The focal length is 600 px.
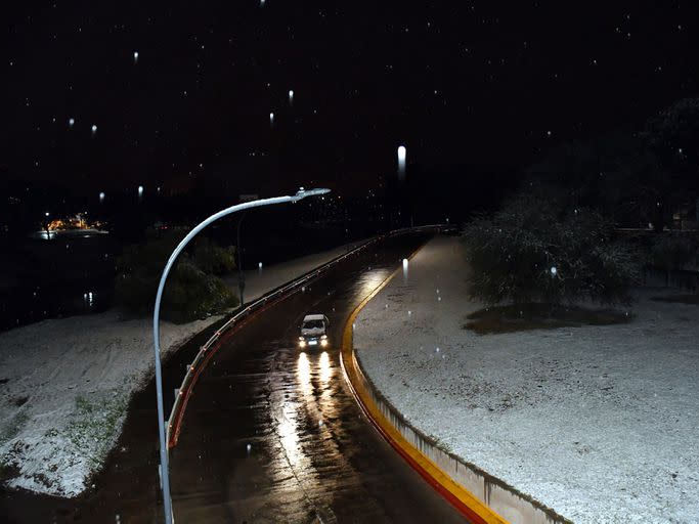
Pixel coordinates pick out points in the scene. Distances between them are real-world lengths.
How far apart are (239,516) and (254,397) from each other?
9.35 meters

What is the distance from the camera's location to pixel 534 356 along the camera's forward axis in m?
23.8

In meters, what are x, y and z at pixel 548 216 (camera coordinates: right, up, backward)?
(10.80, 2.47, -32.74)

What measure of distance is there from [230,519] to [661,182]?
50520mm

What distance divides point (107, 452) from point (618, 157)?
180 feet

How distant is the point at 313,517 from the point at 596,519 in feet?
18.5

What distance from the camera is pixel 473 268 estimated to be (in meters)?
33.7

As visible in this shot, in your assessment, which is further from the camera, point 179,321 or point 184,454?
point 179,321

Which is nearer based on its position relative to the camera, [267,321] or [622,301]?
[622,301]

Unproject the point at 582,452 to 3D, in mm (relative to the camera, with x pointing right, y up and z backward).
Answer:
(5396, -4415, -13906)

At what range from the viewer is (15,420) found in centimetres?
2166

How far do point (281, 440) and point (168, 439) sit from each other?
345 centimetres

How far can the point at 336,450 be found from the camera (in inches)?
658

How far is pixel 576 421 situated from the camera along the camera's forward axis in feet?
52.8

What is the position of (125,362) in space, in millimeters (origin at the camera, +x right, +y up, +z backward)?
(-10819, -4870, -29124)

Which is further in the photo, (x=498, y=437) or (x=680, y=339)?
(x=680, y=339)

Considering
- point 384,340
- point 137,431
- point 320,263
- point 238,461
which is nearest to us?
point 238,461

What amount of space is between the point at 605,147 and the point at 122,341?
165 feet

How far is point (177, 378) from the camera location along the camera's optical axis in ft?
83.7

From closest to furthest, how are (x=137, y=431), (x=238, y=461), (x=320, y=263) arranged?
1. (x=238, y=461)
2. (x=137, y=431)
3. (x=320, y=263)

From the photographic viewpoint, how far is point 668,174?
169ft

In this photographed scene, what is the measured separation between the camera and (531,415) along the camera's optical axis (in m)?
17.0

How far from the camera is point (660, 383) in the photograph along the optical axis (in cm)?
1877
